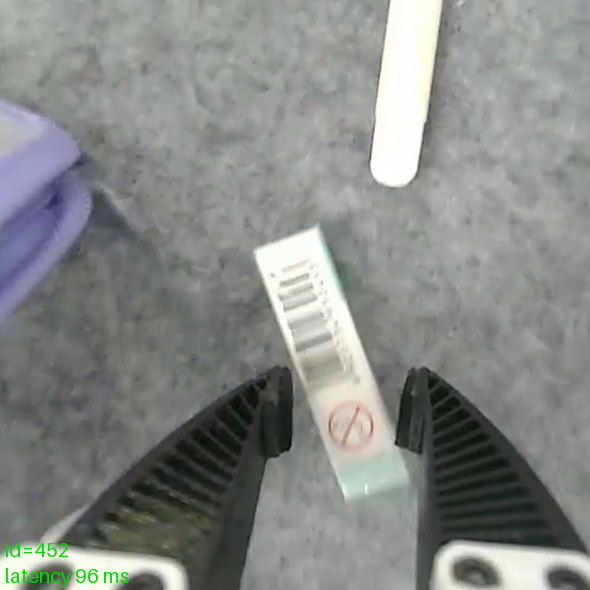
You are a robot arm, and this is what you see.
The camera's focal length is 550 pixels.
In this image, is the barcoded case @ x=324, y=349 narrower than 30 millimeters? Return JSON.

{"answer": true}

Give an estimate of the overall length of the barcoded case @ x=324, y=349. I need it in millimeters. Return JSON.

{"answer_mm": 60}

